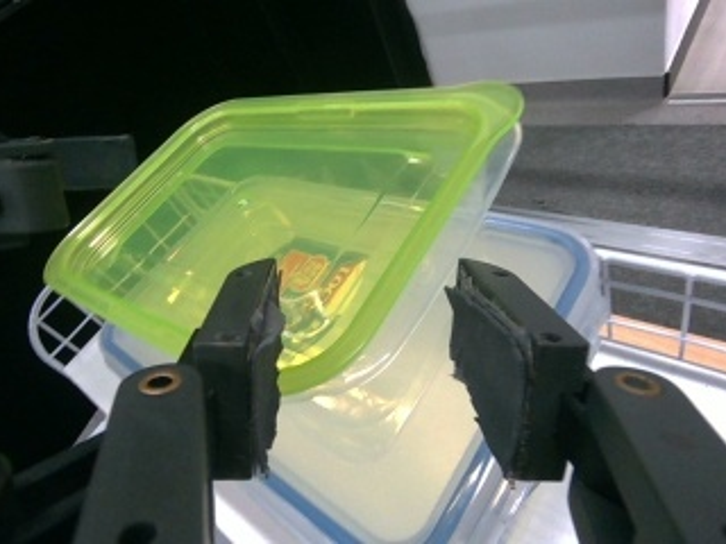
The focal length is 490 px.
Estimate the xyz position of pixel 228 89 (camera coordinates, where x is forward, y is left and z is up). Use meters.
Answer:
(1.194, 0.335, 0.451)

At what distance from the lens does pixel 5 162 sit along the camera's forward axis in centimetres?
15.5

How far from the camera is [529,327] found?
0.080 m

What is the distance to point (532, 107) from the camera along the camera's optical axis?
172.2 centimetres

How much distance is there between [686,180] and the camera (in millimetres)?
1322

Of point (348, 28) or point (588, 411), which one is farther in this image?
point (348, 28)

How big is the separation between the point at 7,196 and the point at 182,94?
1.082m

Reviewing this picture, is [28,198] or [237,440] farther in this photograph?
[28,198]

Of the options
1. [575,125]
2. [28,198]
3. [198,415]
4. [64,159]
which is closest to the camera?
[198,415]

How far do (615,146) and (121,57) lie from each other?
1330 millimetres

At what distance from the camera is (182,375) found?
0.071 m

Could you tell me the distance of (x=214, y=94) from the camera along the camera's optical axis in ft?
3.849

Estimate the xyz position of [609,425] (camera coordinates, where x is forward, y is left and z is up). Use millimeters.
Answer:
(68, -32, -20)

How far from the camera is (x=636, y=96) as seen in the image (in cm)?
156.1

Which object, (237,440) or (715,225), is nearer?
(237,440)

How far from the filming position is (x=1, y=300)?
0.952 metres

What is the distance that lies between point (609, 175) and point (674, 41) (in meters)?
0.454

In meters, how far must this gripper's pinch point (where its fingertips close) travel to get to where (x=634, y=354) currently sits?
0.380

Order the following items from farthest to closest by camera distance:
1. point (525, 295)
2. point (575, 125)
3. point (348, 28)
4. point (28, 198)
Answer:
point (575, 125) → point (348, 28) → point (28, 198) → point (525, 295)

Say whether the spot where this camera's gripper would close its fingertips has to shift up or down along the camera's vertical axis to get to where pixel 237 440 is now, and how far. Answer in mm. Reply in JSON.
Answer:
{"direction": "down", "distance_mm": 20}

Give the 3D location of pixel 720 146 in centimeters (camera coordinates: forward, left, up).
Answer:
(135.3, -92.8, 32.9)

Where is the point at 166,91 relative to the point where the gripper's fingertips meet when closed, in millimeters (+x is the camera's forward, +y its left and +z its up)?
(980, 450, 419)

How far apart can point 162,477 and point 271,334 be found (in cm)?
3.5

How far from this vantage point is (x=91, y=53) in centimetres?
96.2

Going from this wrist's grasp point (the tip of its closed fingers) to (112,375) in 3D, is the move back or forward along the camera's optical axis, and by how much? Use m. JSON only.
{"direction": "forward", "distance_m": 0.208}

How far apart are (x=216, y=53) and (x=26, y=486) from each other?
1252 millimetres

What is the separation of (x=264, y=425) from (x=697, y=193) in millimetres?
1485
